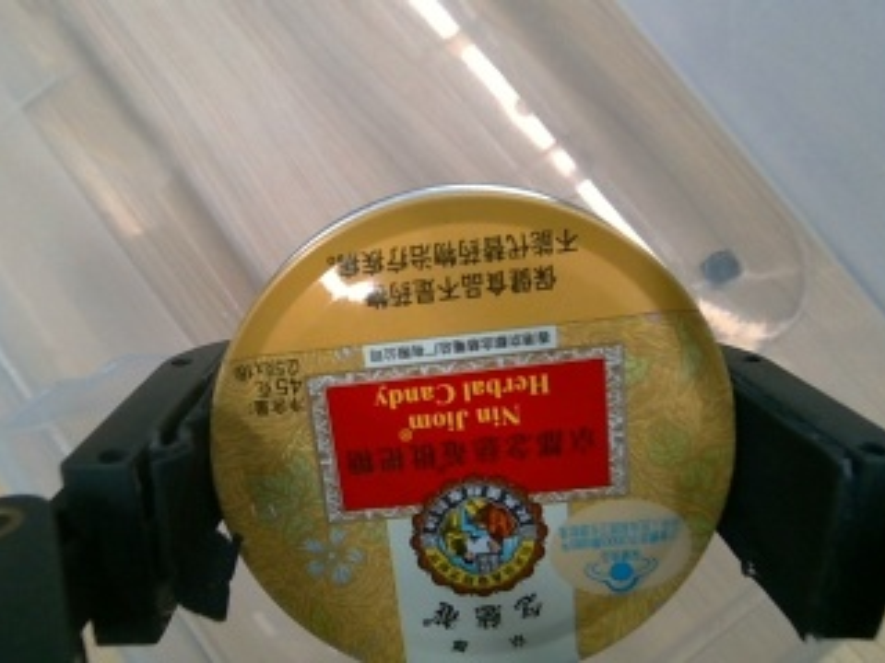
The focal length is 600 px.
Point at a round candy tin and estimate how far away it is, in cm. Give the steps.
Pixel: (474, 410)
Edges: (214, 424), (731, 424)
Span in pixels = 731 − 214 = 517 px
True span ≈ 6.5 cm
Depth = focal length × true span / span in pixels = 600 × 6.5 / 517 = 7.5 cm
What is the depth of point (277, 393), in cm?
7.4
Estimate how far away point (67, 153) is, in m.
0.202
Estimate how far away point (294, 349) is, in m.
0.073
